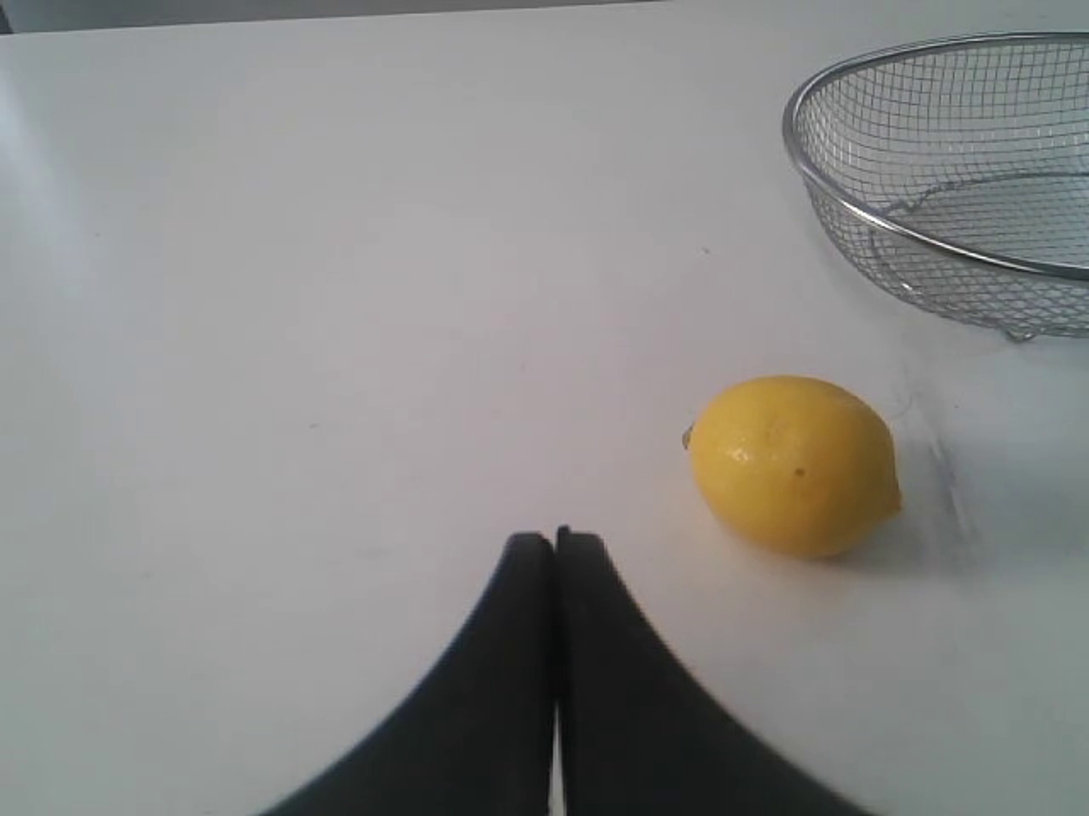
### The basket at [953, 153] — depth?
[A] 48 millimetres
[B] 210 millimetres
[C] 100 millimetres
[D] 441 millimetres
[D]

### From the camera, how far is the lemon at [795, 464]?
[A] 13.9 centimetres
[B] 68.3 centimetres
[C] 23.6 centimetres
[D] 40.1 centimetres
[C]

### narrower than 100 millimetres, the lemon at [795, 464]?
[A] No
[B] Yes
[B]

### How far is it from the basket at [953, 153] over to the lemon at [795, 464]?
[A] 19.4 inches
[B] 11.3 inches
[B]

